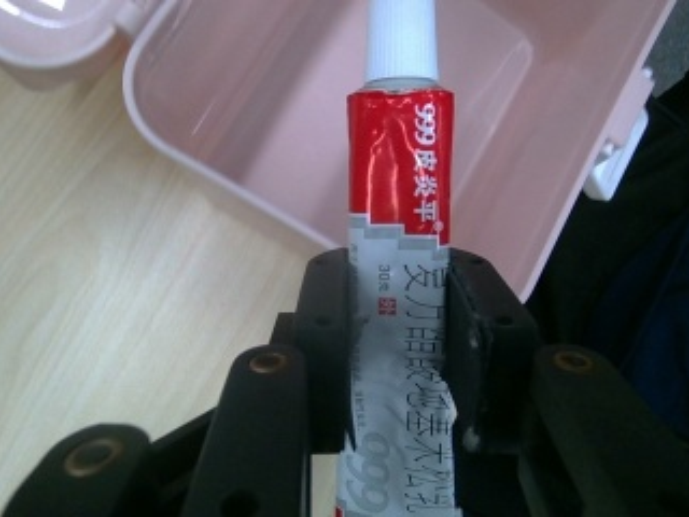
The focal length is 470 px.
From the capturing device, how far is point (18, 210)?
0.851ft

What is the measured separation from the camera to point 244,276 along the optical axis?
0.912 ft

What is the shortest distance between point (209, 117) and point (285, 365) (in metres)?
0.233

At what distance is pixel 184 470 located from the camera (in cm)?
6.7

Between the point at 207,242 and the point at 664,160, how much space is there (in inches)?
14.38

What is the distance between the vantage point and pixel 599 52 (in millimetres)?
223

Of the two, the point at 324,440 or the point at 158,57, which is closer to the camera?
the point at 324,440

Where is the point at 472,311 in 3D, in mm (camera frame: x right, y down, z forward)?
(23, 9, 82)

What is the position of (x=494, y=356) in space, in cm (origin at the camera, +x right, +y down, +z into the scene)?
(2.4, 1.6, 7.5)

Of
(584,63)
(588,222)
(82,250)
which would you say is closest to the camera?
(584,63)

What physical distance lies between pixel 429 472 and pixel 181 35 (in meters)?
0.179

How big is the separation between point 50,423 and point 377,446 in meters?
0.239

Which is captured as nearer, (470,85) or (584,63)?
(584,63)

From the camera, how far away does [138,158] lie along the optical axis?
0.887 feet

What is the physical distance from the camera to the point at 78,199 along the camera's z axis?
264 millimetres

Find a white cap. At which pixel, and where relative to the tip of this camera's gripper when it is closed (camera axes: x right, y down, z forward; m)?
(401, 39), offset (0.000, -0.052, -0.019)

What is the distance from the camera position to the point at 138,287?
26.8cm

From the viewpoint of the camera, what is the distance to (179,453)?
0.066 metres
